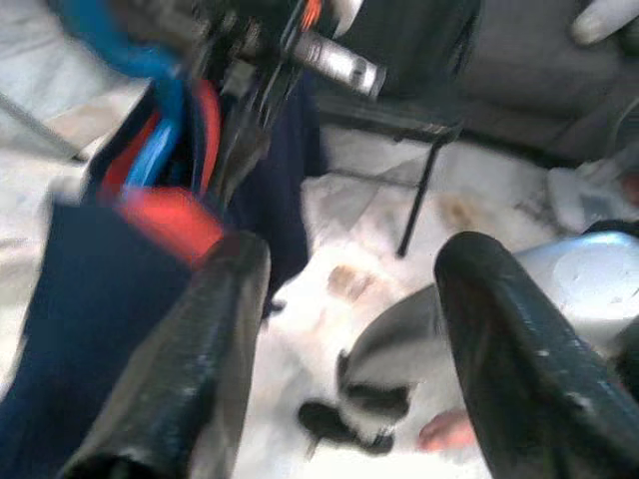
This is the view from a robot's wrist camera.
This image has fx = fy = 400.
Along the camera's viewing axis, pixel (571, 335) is 6 centimetres out.
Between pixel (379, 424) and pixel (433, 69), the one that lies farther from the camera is pixel (433, 69).
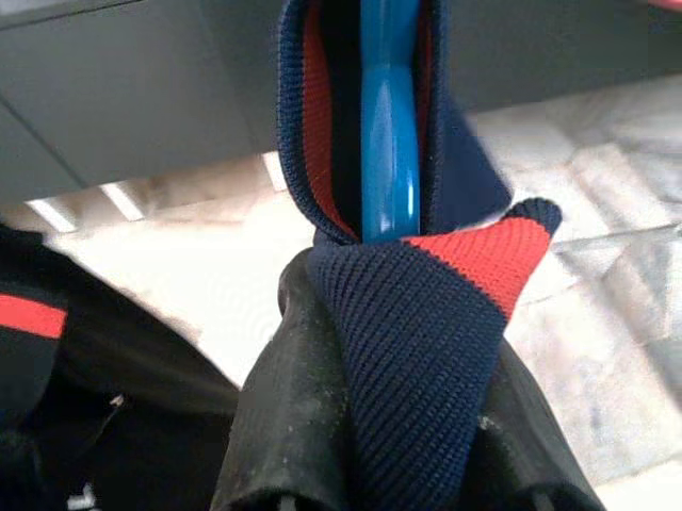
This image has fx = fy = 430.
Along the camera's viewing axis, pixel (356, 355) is 6 centimetres out.
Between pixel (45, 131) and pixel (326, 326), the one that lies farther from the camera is pixel (45, 131).
